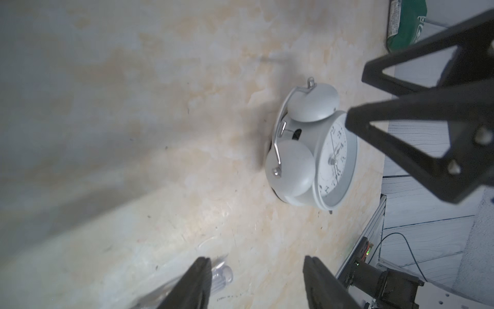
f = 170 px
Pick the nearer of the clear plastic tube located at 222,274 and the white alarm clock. the white alarm clock
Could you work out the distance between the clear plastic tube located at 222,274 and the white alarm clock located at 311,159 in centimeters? 13.3cm
